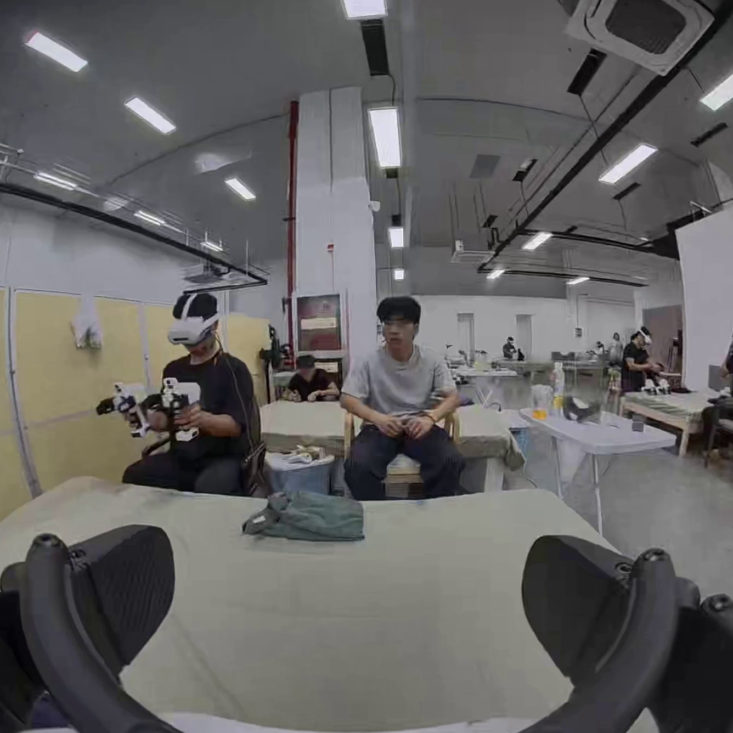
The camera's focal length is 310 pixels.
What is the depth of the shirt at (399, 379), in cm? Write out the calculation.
Real span: about 54.1 cm
Endpoints: (345, 381), (452, 379)
Span in pixels = sqrt((452 - 345)^2 + (381 - 379)^2) = 107 px
Distance = focal length * real span / span in pixels = 310 * 54.1 / 107 = 156.7 cm
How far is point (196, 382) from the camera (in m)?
1.28
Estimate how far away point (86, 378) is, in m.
1.35
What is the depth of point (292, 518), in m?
0.79
